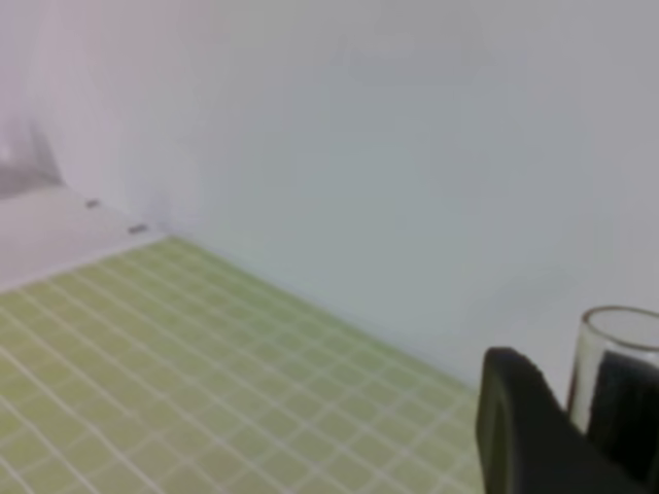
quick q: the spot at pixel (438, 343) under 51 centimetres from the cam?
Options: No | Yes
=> No
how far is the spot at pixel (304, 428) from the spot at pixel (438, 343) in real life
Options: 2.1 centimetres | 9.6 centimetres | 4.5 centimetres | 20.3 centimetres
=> 20.3 centimetres
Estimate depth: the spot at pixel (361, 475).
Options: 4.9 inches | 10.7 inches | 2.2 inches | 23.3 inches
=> 23.3 inches
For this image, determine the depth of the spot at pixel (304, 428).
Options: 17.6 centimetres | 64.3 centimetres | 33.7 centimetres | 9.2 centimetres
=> 64.3 centimetres
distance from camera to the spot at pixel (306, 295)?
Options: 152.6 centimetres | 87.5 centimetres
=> 87.5 centimetres
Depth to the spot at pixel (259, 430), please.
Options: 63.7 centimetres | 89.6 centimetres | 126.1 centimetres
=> 63.7 centimetres
